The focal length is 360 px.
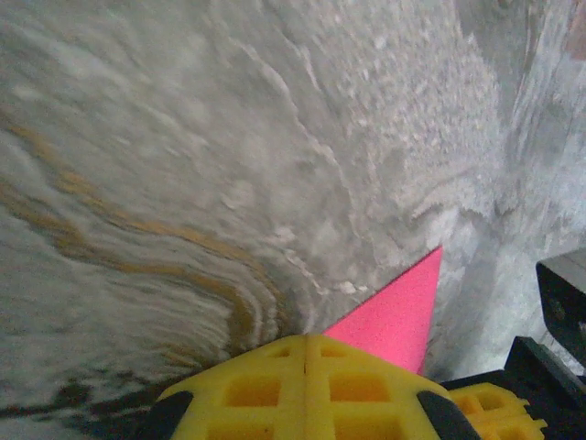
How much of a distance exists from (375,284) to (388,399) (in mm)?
51

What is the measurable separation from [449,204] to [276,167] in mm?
89

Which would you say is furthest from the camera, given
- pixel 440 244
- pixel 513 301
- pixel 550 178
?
pixel 513 301

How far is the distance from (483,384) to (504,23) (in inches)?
6.15

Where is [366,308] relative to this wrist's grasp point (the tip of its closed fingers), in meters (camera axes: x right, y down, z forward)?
(0.020, -0.008, 0.020)

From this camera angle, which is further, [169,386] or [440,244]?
[440,244]

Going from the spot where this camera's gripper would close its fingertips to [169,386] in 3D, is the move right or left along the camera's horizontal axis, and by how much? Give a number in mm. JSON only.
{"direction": "left", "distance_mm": 26}

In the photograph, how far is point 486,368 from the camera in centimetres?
27.8

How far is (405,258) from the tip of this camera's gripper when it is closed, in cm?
5.1

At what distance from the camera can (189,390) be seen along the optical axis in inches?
2.54

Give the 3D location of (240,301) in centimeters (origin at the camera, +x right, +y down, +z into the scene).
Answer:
(-1.2, 1.7, 7.4)

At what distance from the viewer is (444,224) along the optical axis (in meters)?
0.137

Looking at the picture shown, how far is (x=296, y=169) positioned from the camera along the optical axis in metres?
0.074

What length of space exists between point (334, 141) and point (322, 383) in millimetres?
50

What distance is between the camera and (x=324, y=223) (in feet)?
0.283

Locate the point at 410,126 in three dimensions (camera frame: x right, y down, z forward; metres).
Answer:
(0.032, -0.026, 0.100)

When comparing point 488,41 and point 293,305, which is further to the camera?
point 488,41

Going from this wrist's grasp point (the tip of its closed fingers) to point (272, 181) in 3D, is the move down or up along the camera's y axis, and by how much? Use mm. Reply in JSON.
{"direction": "up", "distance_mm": 43}

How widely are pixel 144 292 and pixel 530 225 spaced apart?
25.9cm

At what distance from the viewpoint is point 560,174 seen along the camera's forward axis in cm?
26.2

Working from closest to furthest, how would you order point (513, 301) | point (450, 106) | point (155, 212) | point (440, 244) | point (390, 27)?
point (155, 212) < point (390, 27) < point (450, 106) < point (440, 244) < point (513, 301)

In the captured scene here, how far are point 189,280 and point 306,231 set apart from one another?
0.096 ft

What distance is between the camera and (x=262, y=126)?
65mm

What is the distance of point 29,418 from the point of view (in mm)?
52

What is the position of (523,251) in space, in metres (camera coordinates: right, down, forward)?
(0.158, 0.022, 0.249)

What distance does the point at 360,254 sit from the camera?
0.332ft

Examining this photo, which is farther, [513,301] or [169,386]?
[513,301]
